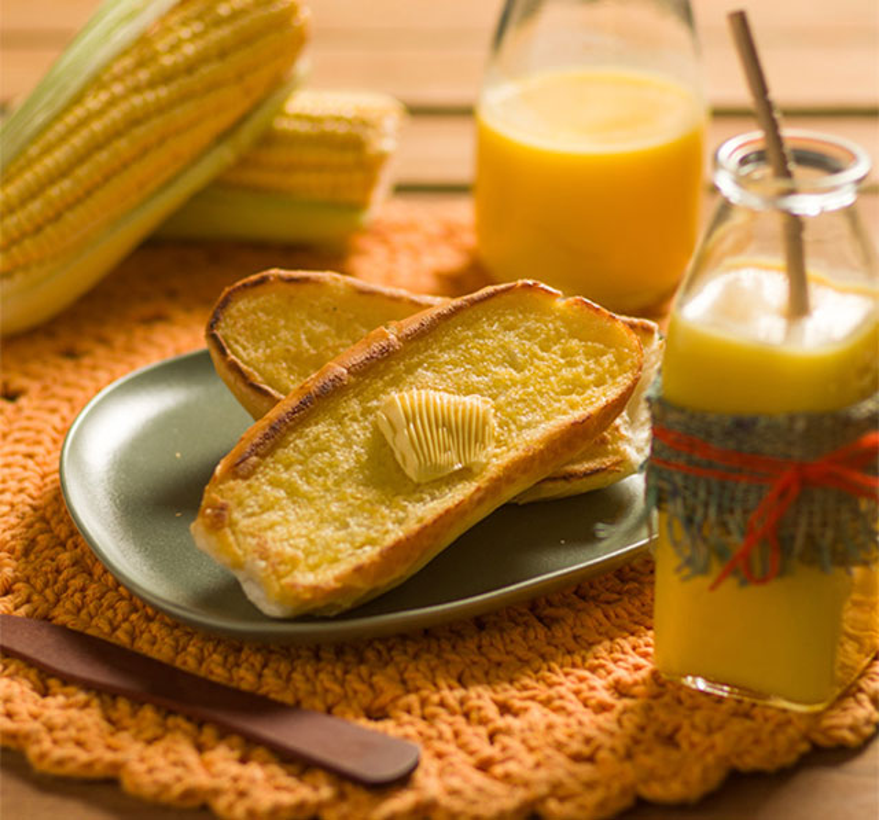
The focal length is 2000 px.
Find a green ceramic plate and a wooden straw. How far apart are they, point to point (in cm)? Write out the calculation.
Green ceramic plate: at (176, 462), depth ≈ 61.3 cm
Wooden straw: at (775, 160), depth ≈ 49.3 cm
Gap across the image ≈ 18.1 cm
Depth gap = 61.3 - 49.3 = 12.0 cm
Distance = sqrt(gap across the image^2 + depth gap^2) = sqrt(18.1^2 + 12.0^2) = 21.7 cm
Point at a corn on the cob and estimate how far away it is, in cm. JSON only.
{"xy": [301, 175], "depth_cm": 77.1}
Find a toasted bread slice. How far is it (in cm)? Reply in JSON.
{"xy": [350, 308], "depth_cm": 62.6}
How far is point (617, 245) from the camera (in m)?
0.725
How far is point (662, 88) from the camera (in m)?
0.733
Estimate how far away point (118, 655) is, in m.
0.539
